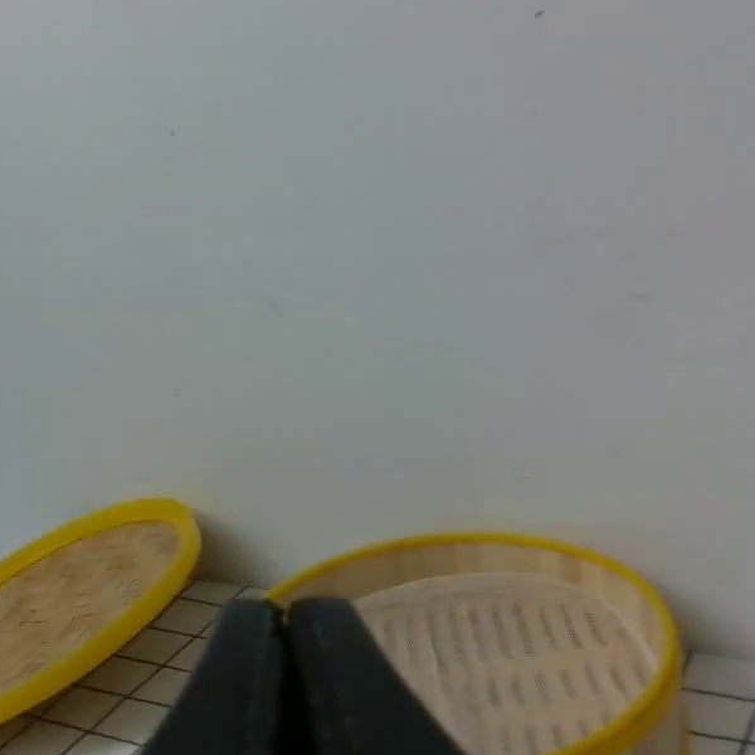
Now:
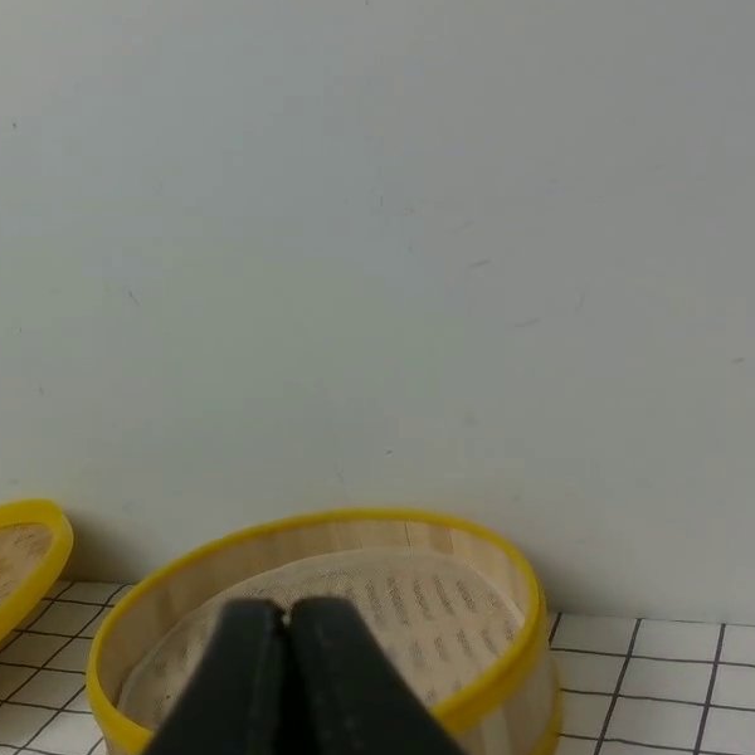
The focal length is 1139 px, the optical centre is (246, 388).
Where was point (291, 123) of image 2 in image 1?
[440, 147]
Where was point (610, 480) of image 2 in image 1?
[753, 521]
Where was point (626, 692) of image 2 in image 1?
out of view
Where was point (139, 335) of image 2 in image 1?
[273, 346]
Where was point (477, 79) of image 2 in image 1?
[637, 111]
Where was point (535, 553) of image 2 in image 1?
[669, 590]
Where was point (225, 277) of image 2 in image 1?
[364, 294]
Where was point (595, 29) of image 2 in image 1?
out of view
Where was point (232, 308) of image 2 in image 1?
[368, 325]
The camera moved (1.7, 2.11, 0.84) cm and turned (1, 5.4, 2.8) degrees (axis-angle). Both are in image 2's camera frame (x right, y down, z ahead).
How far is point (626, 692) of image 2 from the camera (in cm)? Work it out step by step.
Match in image 1: out of view, so can't triangulate
Depth by eye ~ 61.9 cm
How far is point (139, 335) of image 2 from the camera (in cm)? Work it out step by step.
Match in image 1: (273, 346)
Lens distortion: small
Without the rotation = (273, 346) rotated by (-1, -5.4, -2.8) degrees = (164, 367)
Disparity in y = 367 - 335 = 32 px
Pixels from centre = 367 - 388 = -21 px
Depth = (focal length * move down - pixels from centre * move ahead) / disparity = (1139 * 2.11 - (-21) * 0.84) / 32 = (2403.29 - (-17.64)) / 32 = 2420.93 / 32 = 75.7 cm
